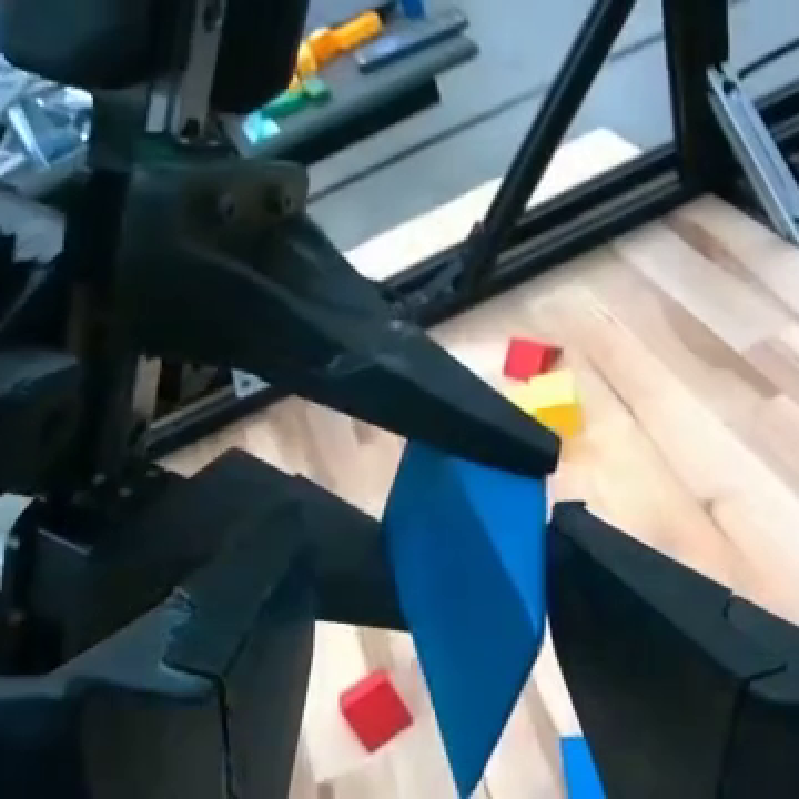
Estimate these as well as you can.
1. If a horizontal line swept up the image from its bottom edge, which would it touch first, the yellow block @ [544, 396] or the red block @ [371, 702]? Return JSON.
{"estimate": "the red block"}
2. First claim: the yellow block @ [544, 396] is nearer the camera than the blue block @ [464, 511]. Second claim: the blue block @ [464, 511] is nearer the camera than the yellow block @ [544, 396]. Which is true, the first claim or the second claim? Return JSON.
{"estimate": "the second claim"}
3. Which is nearer to bumping into the bottom border of the picture: the red block @ [371, 702] or the blue block @ [464, 511]? Return JSON.
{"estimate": "the red block"}
4. Which way, right or left in the image, would the red block @ [371, 702] be shoved if the yellow block @ [544, 396] were pushed straight into it? Return JSON.
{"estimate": "left"}
5. Turned a quarter turn clockwise, would the yellow block @ [544, 396] sit above the red block @ [371, 702] in the picture? Return JSON.
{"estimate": "no"}
